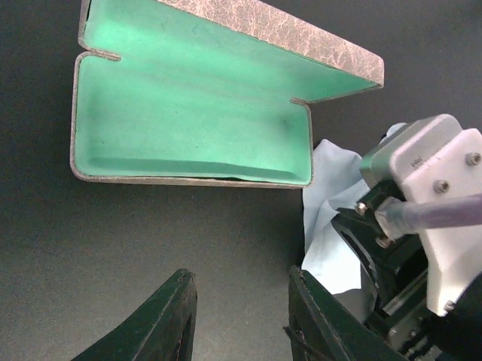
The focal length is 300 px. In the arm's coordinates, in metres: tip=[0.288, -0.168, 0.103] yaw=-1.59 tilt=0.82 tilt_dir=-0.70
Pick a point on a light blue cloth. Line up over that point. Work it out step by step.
Light blue cloth: at (339, 186)
Where the gripper would land: (154, 259)
Offset right in the picture ~ 0.161 m
Offset up in the picture ~ 0.057 m
Picture right, in the arm's axes = (cos(yaw), sin(yaw)) = (cos(-1.59), sin(-1.59)) = (-0.019, -1.000)
Picture up, in the arm's axes = (-sin(yaw), cos(yaw)) = (1.000, -0.019)
Move = offset right * picture right + offset up * picture up = 0.161 * (-0.019, -1.000) + 0.057 * (1.000, -0.019) = (0.054, -0.162) m
Target = tip + move = (0.288, -0.168) + (0.054, -0.162) = (0.342, -0.330) m
Distance to move = sqrt(0.054**2 + (-0.162)**2) = 0.171 m
Already lined up (within 0.02 m)? 0.171 >= 0.02, so no
